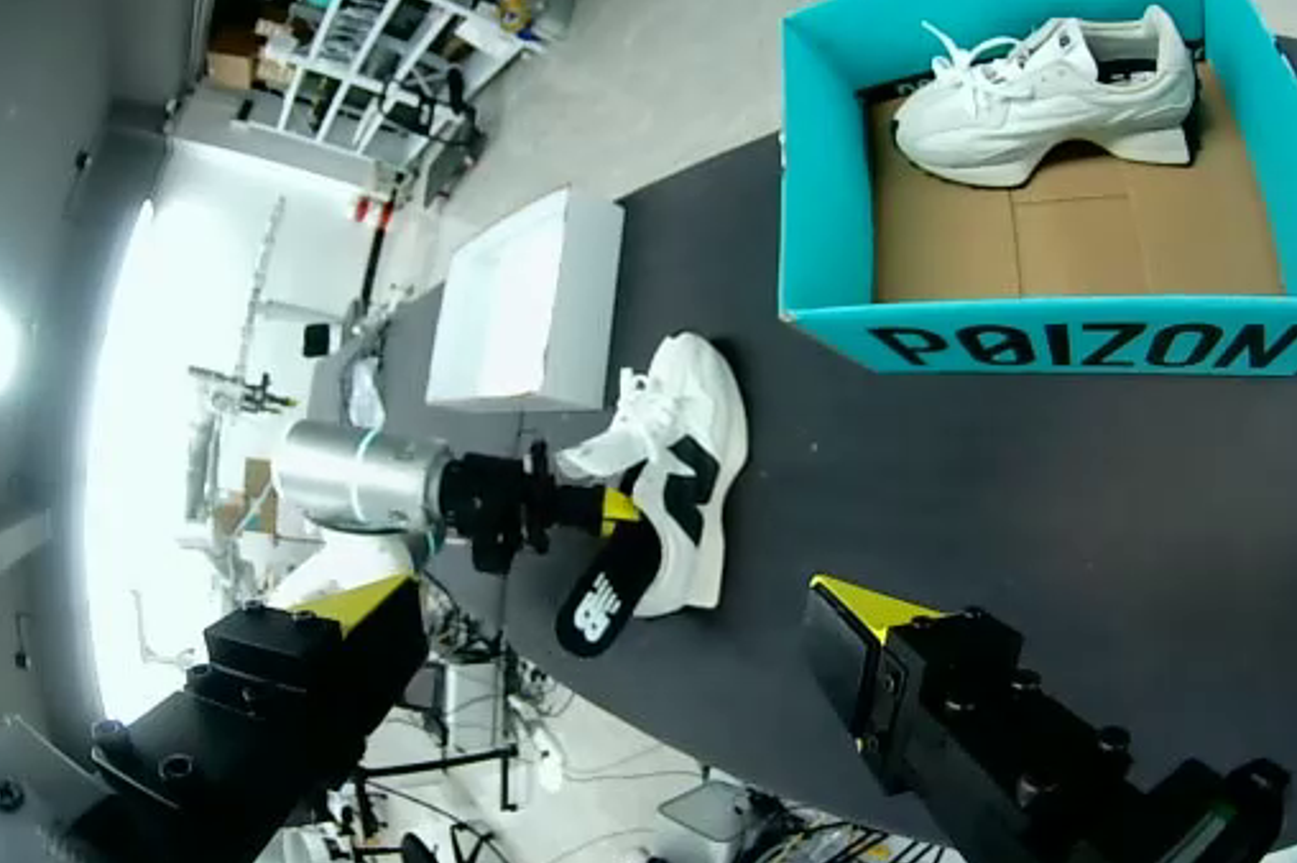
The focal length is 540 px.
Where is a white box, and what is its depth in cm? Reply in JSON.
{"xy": [524, 322], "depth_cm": 88.9}
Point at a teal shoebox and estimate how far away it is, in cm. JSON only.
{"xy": [854, 42], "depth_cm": 37.4}
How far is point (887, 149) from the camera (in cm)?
43.5
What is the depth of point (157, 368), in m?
3.310
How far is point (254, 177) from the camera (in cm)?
387.7
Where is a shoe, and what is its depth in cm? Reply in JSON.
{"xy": [677, 430], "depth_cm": 51.2}
